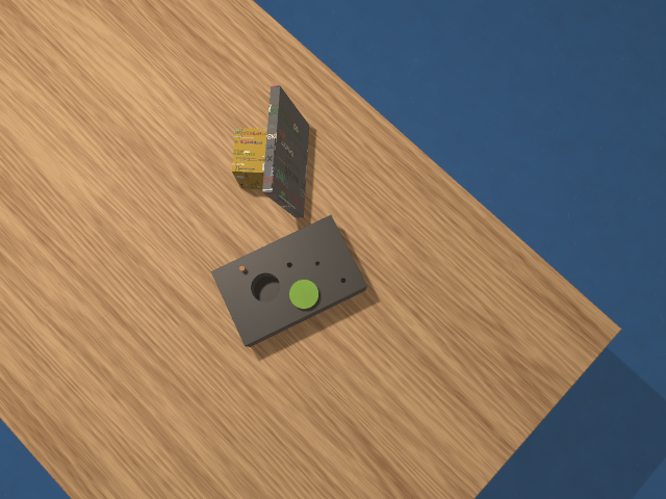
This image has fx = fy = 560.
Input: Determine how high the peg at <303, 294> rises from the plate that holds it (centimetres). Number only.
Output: 1.1
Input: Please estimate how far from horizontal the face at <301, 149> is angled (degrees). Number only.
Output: 75
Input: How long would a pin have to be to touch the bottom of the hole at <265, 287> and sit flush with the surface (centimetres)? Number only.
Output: 3.7
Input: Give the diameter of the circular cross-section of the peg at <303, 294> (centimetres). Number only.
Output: 4.7
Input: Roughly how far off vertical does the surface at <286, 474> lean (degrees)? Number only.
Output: 90
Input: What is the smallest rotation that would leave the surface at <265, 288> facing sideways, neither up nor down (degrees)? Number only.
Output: 90
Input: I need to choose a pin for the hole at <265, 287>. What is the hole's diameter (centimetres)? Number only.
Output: 4.8
